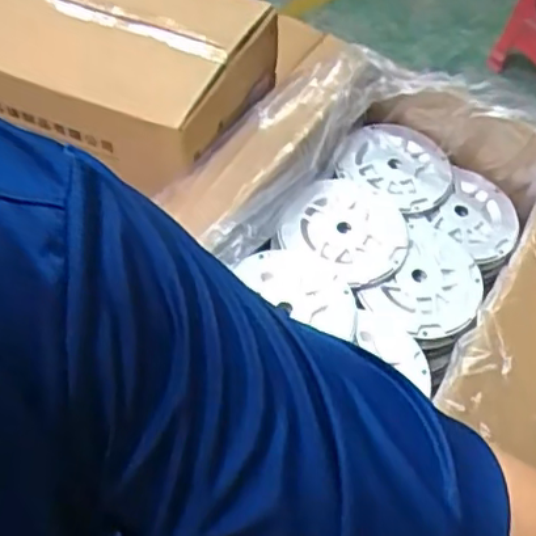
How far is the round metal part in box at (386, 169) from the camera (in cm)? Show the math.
Endpoints: (347, 138), (448, 194)
Actual size ≈ 13.7 cm
Size in the image = √((448 - 347)² + (194 - 138)²) = 115 px
Focal length ≈ 750 px
Distance from the camera = focal length · actual size / size in the image = 750 · 13.7 / 115 = 89.3 cm
